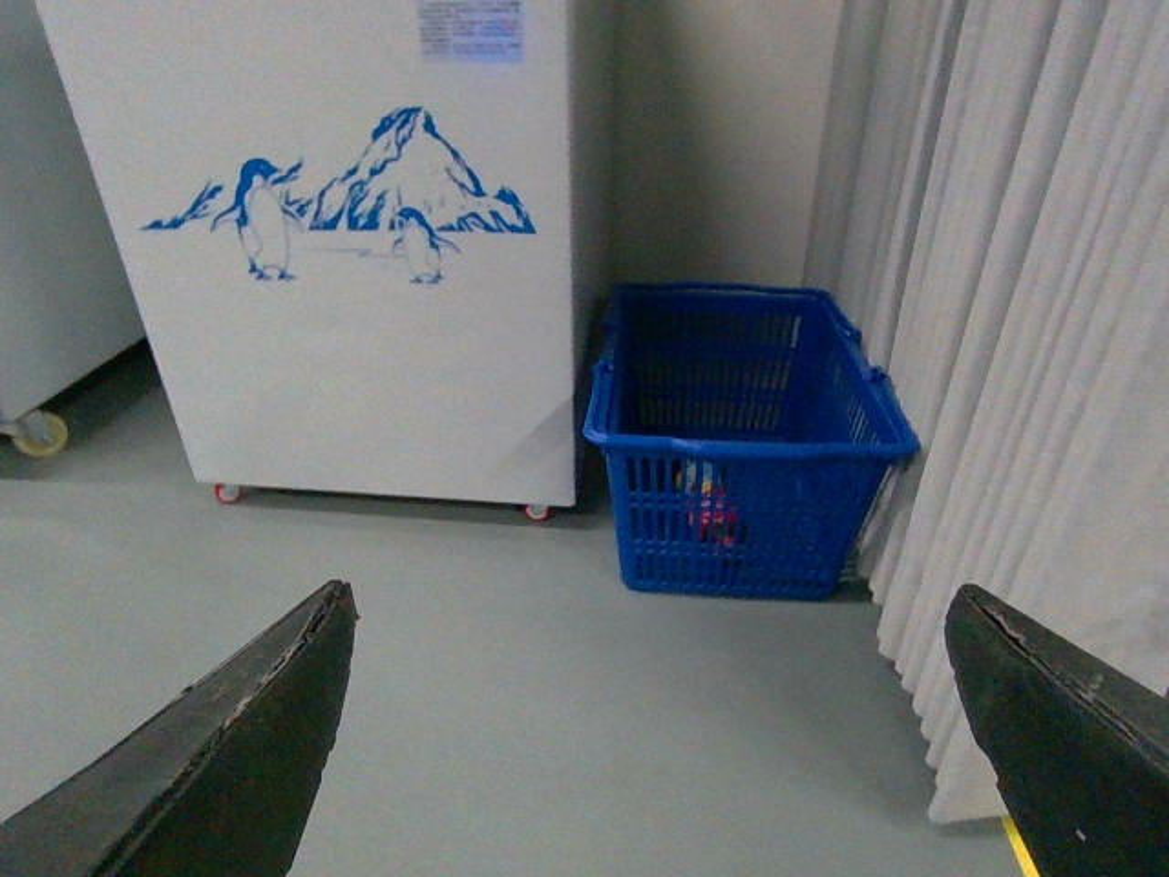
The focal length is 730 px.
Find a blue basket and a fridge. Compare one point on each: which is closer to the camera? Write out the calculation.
Blue basket: pixel (749, 430), depth ≈ 114.4 cm
Fridge: pixel (355, 192), depth ≈ 76.1 cm
Depths: 76.1 < 114.4
Closer: fridge
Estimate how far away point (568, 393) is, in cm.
88.6
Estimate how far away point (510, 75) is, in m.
0.70
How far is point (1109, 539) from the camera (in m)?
0.45
